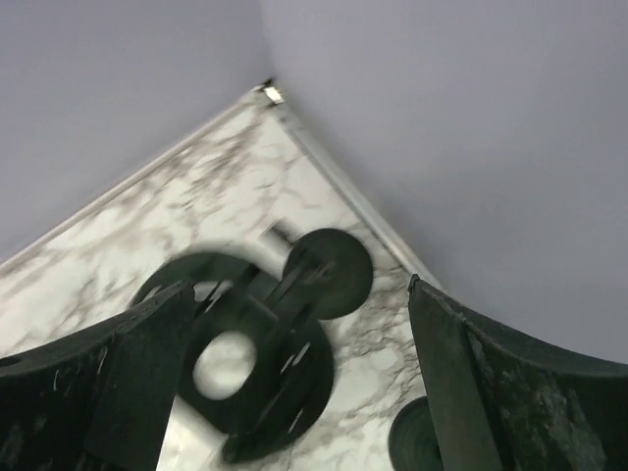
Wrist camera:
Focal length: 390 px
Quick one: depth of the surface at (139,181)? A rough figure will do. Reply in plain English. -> The distance from the camera to the surface at (139,181) comes out to 511mm.
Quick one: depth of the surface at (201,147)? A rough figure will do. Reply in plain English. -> The distance from the camera to the surface at (201,147) comes out to 523mm.
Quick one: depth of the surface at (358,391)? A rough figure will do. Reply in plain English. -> The distance from the camera to the surface at (358,391) comes out to 453mm.
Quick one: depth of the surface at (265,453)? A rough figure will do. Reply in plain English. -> The distance from the camera to the surface at (265,453) comes out to 434mm.
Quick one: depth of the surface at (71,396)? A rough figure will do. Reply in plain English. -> The distance from the camera to the surface at (71,396) comes out to 73mm.
